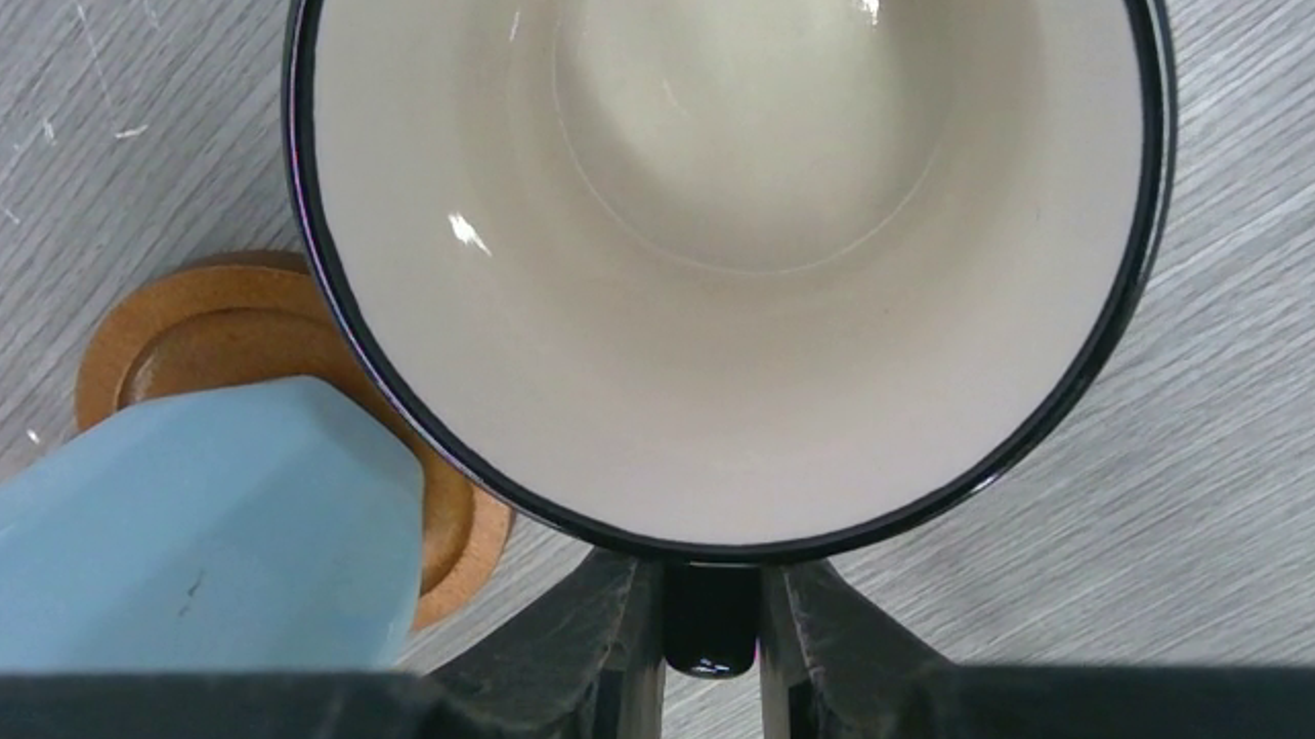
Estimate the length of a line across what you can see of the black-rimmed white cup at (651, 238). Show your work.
True size ≈ 9.5 cm
Edges: (308, 238), (1156, 238)
Size in the image = 1156 - 308 = 848 px
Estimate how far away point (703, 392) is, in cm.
12.6
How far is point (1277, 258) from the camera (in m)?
0.19
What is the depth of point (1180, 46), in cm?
17.2
